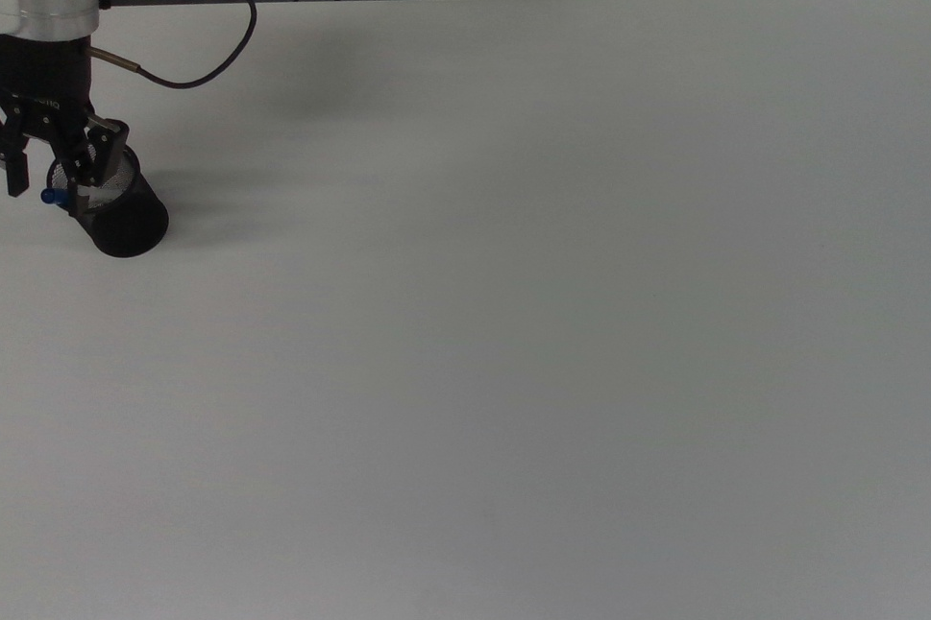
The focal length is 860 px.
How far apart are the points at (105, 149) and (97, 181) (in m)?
0.037
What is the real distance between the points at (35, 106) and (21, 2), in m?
0.110
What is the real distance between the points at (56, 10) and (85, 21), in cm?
2.7
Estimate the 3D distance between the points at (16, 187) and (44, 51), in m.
0.169
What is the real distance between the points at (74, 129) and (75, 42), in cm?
7.1
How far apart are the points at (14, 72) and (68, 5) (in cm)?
7.5
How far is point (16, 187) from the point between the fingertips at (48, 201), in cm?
2.7
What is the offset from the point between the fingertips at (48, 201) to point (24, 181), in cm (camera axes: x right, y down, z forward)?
-2.2, -1.8, -0.1
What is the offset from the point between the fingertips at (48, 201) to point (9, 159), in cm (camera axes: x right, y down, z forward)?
-1.9, -3.3, -2.9
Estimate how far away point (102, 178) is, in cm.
75.1
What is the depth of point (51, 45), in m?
0.675
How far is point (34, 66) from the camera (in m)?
0.671
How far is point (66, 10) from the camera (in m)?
0.650
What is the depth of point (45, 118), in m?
0.714
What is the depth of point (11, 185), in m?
0.773
